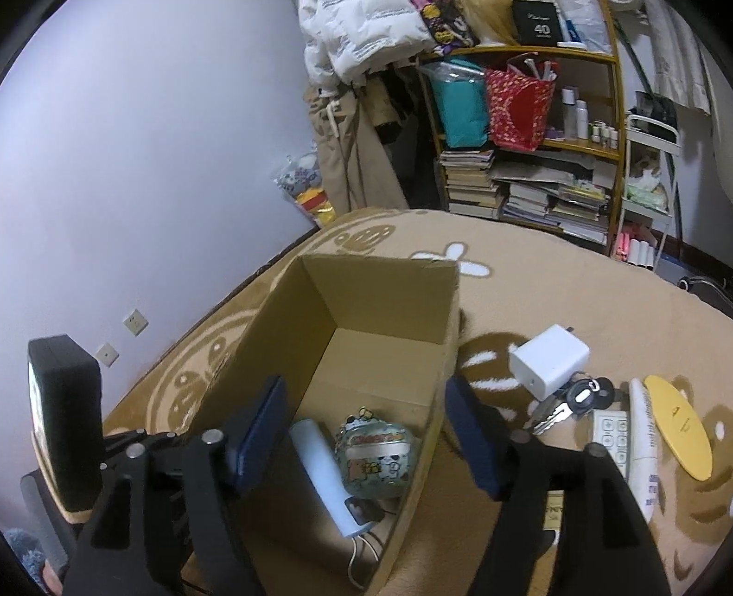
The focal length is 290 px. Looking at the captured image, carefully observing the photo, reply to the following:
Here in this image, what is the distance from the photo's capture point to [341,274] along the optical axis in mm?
250

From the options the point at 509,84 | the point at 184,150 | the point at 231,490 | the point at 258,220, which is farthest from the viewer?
the point at 258,220

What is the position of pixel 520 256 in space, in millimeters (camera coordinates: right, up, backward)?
(208, 57, -344)

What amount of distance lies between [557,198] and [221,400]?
109.3 centimetres

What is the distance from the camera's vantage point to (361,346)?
0.30 meters

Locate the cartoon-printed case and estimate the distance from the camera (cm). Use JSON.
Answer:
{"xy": [376, 458], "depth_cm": 17.0}

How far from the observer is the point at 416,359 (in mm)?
270

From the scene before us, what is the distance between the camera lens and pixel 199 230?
981 mm

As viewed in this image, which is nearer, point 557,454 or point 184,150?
point 557,454

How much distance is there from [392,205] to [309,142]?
20.02 inches

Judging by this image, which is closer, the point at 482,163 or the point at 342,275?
the point at 342,275

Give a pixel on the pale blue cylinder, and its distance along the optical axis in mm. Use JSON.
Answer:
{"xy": [321, 465], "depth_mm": 193}

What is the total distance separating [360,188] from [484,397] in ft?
3.38

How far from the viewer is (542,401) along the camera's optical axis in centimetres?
20.5

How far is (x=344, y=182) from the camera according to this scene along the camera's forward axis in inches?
41.79

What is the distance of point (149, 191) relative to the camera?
30.91 inches

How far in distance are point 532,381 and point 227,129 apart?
4.086ft

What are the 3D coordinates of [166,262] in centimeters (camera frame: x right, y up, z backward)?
(-78.4, 14.5, -92.0)

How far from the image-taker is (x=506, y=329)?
269 mm
